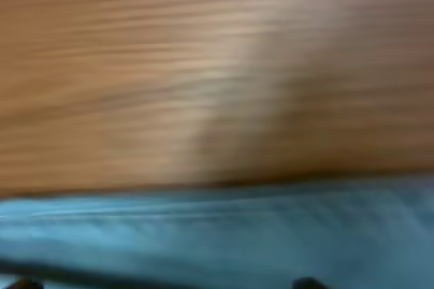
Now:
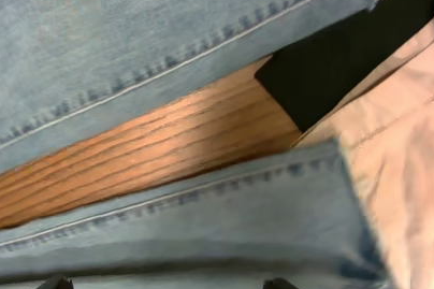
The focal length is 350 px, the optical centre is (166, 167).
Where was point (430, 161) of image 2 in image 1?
out of view
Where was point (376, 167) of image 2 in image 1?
out of view
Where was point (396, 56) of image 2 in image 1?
out of view
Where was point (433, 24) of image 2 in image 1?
out of view
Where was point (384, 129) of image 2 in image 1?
out of view
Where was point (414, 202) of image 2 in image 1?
out of view
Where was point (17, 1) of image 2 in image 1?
out of view
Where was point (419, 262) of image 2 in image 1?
out of view
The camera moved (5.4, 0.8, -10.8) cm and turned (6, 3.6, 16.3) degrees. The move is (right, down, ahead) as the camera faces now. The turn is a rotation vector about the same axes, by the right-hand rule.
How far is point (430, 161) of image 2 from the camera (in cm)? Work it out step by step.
Same point in image 1: out of view, so can't triangulate
Estimated depth ≈ 23.3 cm
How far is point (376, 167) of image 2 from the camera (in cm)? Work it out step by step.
Same point in image 1: out of view, so can't triangulate
Estimated depth ≈ 24.9 cm
